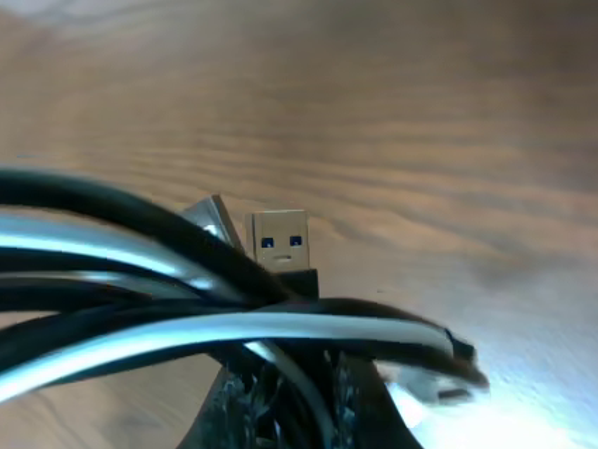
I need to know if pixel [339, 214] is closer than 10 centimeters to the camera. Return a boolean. false
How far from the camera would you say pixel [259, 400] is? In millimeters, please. 71 millimeters
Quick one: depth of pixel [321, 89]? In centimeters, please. 30.7 centimeters
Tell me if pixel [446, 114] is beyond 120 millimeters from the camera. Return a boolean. true
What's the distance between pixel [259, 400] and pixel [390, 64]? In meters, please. 0.246 meters
